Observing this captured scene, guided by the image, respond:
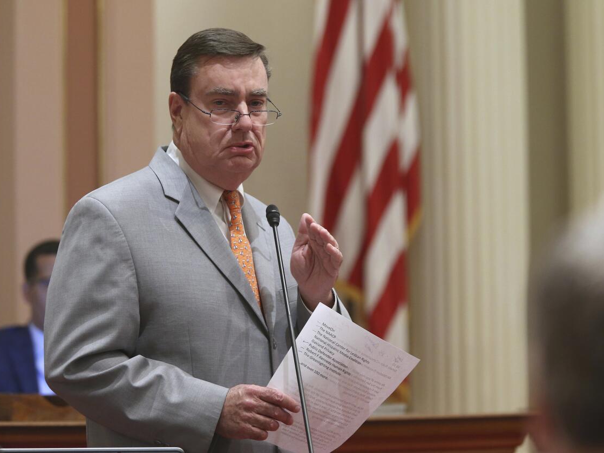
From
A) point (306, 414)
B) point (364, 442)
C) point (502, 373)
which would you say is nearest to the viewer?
point (306, 414)

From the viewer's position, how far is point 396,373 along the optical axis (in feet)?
14.4

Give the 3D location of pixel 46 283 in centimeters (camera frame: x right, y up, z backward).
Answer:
(-142, -32, -971)

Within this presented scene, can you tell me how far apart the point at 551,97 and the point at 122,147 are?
3.19 meters

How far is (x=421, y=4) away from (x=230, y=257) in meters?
6.52

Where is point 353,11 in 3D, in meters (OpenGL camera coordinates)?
(0.31, 1.28, -10.40)

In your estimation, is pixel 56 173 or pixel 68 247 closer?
pixel 68 247

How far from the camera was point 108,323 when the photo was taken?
4144mm

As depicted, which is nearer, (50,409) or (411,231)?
(50,409)

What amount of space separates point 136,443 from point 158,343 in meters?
0.25

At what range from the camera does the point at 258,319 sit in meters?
4.57

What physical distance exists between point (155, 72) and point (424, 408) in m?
2.62

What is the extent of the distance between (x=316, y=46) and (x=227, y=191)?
5618 millimetres

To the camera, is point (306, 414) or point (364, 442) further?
point (364, 442)

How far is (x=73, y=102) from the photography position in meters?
10.6

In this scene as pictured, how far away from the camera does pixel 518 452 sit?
32.1 ft

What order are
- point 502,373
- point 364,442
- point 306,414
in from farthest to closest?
1. point 502,373
2. point 364,442
3. point 306,414

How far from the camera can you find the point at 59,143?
411 inches

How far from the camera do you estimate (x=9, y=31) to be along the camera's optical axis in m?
10.5

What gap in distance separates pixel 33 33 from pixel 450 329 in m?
3.03

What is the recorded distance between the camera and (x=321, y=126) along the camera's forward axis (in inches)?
409

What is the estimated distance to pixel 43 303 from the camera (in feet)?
31.6

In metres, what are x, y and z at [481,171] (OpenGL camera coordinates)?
(1.06, 0.32, -10.27)
